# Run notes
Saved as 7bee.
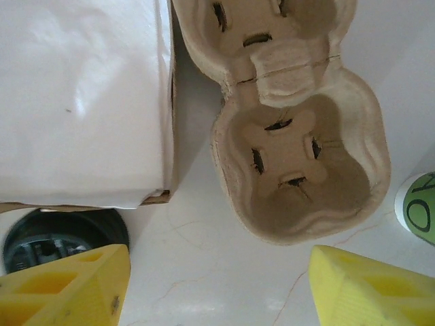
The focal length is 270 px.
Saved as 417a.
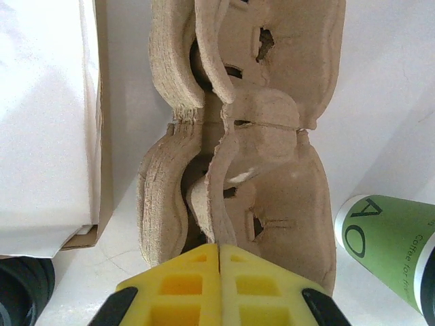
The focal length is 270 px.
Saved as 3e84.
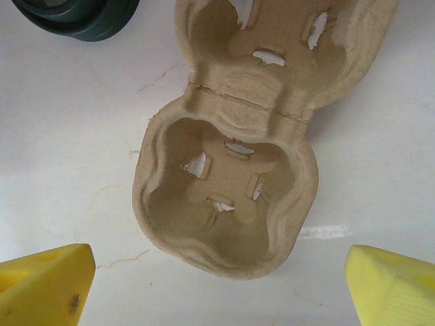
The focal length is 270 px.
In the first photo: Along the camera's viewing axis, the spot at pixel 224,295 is 9.9 inches out.
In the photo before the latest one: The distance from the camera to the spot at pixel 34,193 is 6.7 inches.
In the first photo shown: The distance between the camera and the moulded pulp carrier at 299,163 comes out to 8.0 inches.
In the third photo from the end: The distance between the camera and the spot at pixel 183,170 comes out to 9.5 inches.
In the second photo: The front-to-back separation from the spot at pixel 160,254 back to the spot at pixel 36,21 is 1.5 inches.
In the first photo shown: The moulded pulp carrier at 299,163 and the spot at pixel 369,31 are 5.8 inches apart.
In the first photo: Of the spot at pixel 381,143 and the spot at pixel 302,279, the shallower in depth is the spot at pixel 381,143.
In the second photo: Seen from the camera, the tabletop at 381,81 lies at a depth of 9.9 inches.
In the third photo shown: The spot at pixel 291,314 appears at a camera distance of 8.1 inches.
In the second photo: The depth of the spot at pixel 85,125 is 6.7 inches.
